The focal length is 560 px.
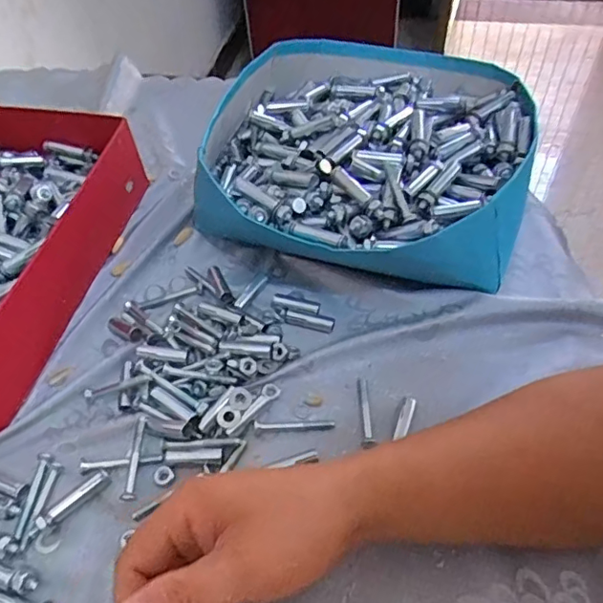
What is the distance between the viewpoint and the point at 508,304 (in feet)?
1.446

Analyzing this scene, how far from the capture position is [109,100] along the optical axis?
2.162ft

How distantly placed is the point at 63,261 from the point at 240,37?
1793mm

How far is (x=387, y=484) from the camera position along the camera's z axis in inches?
11.38

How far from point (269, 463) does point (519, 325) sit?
224 millimetres

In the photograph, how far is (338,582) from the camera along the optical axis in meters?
0.328

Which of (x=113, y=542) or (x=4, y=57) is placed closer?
(x=113, y=542)

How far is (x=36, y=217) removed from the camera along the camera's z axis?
0.454 m

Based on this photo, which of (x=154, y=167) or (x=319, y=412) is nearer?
(x=319, y=412)

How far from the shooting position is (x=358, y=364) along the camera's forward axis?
0.428 metres

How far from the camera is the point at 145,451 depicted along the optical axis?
39.2 cm

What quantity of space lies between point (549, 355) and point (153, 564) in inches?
12.56

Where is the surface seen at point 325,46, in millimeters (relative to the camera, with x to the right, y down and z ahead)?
(24, -261, 572)

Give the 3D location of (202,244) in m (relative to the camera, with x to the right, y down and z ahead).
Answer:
(-0.093, -0.054, 0.520)

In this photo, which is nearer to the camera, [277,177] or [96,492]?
[96,492]

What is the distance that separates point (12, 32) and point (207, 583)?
111.2 centimetres

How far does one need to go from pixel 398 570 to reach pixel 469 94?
1.419 ft

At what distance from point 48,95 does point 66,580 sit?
0.573 meters

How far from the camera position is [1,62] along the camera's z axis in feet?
3.371

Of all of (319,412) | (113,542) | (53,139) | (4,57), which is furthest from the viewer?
(4,57)

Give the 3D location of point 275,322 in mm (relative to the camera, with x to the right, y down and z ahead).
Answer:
(-21, 17, 455)

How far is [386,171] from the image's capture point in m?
0.437

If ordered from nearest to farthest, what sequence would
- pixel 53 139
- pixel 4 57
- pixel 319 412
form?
pixel 319 412, pixel 53 139, pixel 4 57
